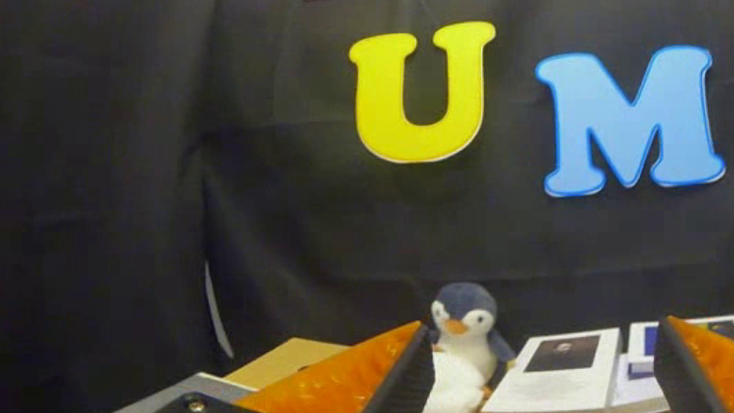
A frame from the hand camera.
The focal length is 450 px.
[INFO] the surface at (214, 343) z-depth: 48.5 in
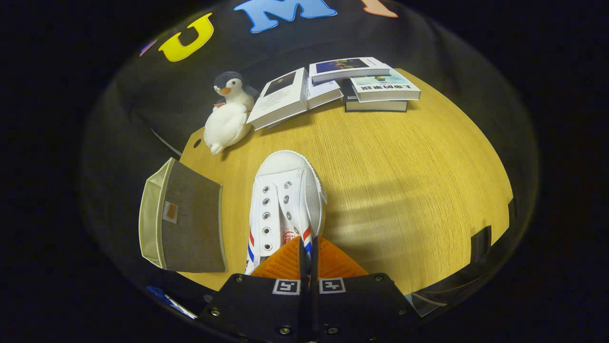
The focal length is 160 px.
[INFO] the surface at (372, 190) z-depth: 10.4 in
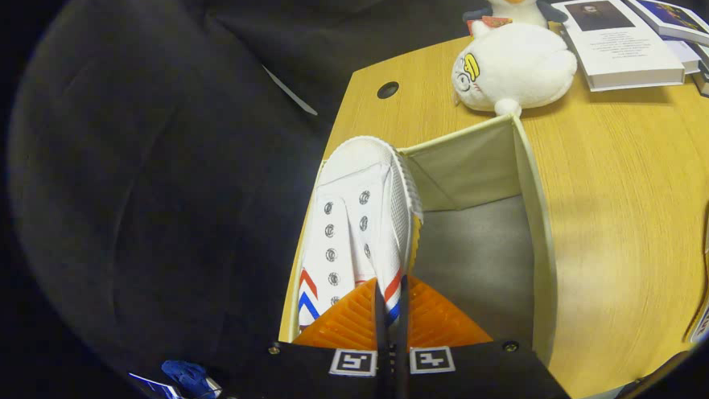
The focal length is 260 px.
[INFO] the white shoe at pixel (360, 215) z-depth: 6.2 in
